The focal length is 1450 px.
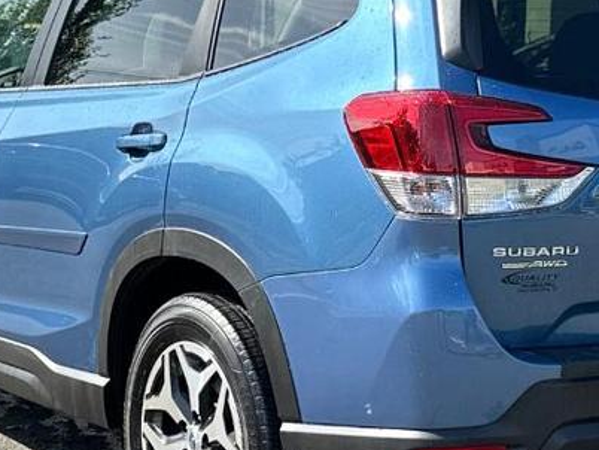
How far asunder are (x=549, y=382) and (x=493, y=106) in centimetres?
62

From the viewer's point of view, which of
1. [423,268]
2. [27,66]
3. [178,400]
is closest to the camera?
[423,268]

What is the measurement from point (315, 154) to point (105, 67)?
1230 mm

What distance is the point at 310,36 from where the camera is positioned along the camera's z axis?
3605 mm

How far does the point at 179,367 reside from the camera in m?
3.92

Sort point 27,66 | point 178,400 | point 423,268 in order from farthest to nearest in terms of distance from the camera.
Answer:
1. point 27,66
2. point 178,400
3. point 423,268

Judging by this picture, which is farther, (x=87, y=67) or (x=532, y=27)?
(x=87, y=67)

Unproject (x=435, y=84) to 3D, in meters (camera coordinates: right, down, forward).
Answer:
(0.30, -0.31, 3.21)

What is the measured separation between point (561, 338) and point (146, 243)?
122 cm

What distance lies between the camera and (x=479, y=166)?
3.16 meters

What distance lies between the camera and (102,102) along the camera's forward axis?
427cm

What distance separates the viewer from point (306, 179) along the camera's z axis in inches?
134

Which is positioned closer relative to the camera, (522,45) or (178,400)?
(522,45)

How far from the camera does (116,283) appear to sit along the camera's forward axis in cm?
407

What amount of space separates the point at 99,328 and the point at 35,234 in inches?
17.7

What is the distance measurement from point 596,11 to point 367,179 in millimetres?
708

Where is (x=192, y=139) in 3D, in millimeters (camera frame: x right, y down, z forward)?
(-276, -223, 3808)

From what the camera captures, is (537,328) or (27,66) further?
(27,66)

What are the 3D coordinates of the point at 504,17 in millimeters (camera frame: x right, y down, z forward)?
(472, -479, 3331)

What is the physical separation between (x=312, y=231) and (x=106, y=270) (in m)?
0.95

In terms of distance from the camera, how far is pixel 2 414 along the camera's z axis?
5.86 metres

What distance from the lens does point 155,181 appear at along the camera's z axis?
390cm

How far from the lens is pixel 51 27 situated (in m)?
4.73
